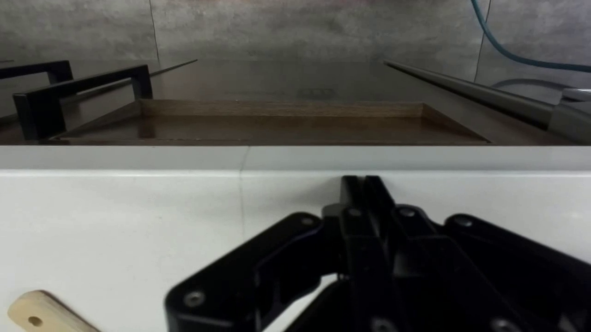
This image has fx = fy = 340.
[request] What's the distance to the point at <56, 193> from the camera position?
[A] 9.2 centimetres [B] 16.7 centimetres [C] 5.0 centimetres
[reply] [B] 16.7 centimetres
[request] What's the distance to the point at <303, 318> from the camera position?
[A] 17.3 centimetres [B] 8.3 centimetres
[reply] [B] 8.3 centimetres
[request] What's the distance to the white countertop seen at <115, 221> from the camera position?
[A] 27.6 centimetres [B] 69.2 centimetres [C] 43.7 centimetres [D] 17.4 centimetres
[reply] [D] 17.4 centimetres
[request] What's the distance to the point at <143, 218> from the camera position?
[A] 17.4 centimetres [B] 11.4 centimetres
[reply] [A] 17.4 centimetres
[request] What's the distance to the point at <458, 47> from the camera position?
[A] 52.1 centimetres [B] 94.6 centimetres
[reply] [B] 94.6 centimetres
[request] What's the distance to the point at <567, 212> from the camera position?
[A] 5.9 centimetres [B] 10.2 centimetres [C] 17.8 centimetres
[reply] [C] 17.8 centimetres
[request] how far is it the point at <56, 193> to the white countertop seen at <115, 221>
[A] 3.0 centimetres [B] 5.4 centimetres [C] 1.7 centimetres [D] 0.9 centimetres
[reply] [A] 3.0 centimetres
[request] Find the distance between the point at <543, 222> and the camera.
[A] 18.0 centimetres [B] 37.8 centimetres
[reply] [A] 18.0 centimetres
